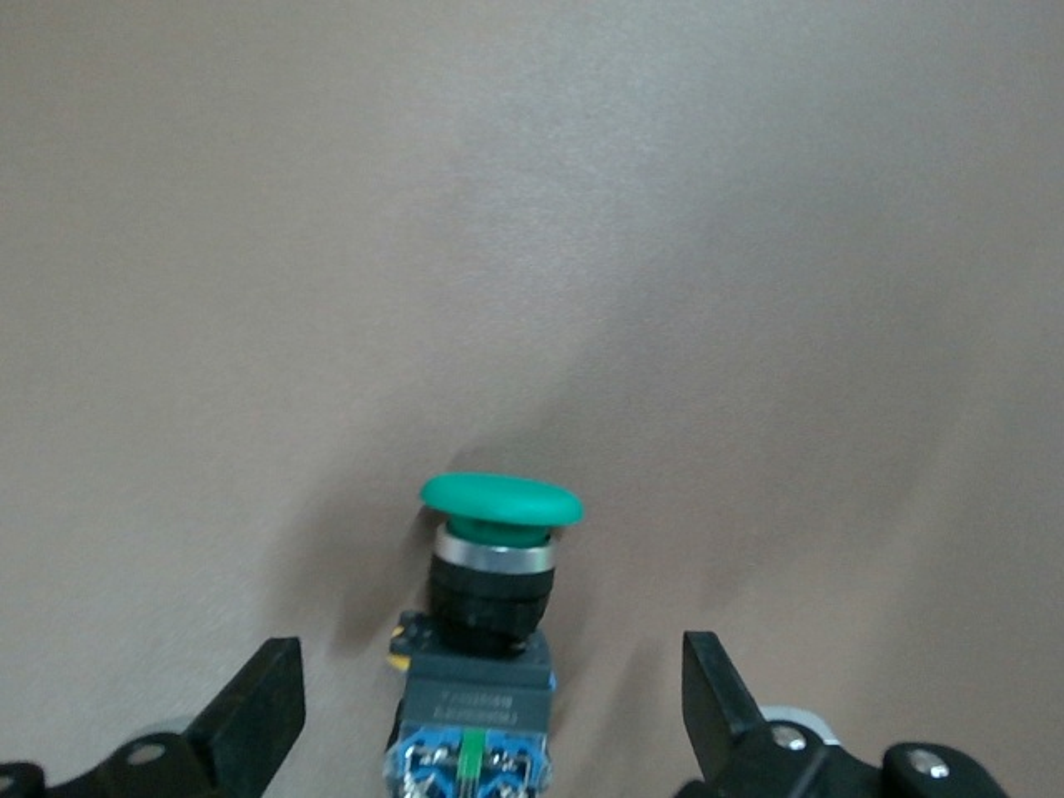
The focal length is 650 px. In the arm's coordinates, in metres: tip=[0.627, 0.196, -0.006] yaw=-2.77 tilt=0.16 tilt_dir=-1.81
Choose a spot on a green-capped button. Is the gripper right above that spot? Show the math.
Green-capped button: pixel (492, 507)
Going straight down, the gripper lands at: (496, 649)
Gap right in the picture ≈ -0.001 m
Gap up in the picture ≈ 0.039 m
Picture right, in the arm's axes = (cos(yaw), sin(yaw)) = (cos(-2.77), sin(-2.77)) = (-0.932, -0.363)
Picture up, in the arm's axes = (-sin(yaw), cos(yaw)) = (0.363, -0.932)
Move = gap right × picture right + gap up × picture up = -0.001 × (-0.932, -0.363) + 0.039 × (0.363, -0.932) = (0.015, -0.036) m
Goal = tip + move = (0.627, 0.196) + (0.015, -0.036) = (0.642, 0.160) m
Length of the move = √(0.015² + (-0.036)²) = 0.039 m
Lined up (within 0.02 m)? 0.039 ≥ 0.02, so no
